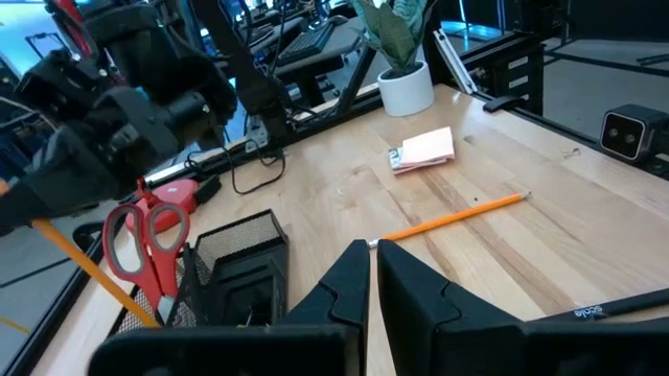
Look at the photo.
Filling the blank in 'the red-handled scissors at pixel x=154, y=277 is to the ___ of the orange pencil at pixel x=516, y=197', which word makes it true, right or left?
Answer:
left
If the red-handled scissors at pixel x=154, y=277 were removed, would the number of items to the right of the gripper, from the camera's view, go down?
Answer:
no
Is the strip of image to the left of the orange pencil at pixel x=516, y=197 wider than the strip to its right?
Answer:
yes
